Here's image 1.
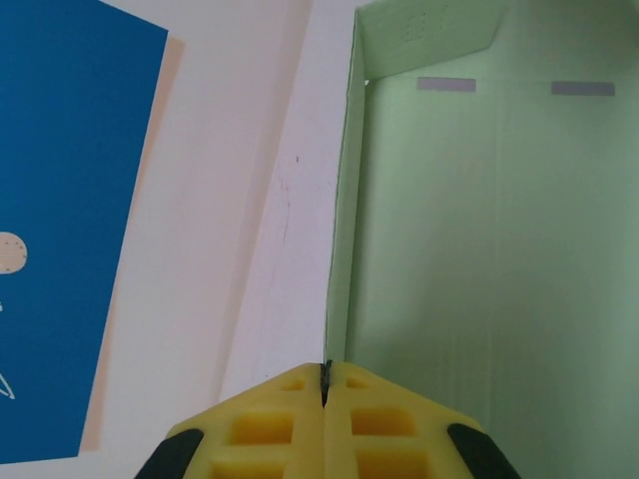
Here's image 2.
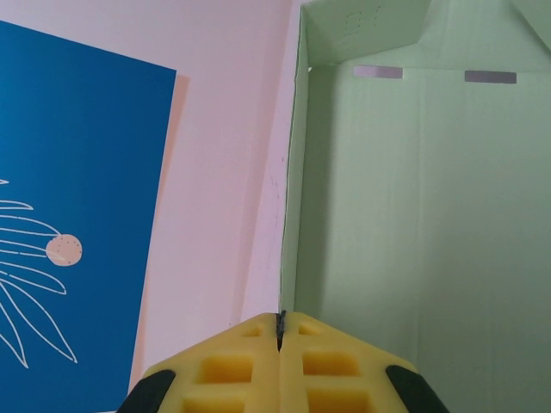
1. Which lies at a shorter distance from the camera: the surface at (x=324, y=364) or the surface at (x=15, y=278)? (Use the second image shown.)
Closer: the surface at (x=324, y=364)
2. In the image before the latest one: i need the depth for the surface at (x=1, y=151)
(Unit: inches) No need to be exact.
13 inches or so.
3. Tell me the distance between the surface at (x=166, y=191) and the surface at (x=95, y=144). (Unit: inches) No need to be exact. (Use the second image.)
Around 4 inches.
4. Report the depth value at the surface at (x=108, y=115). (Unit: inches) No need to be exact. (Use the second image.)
Roughly 15 inches.
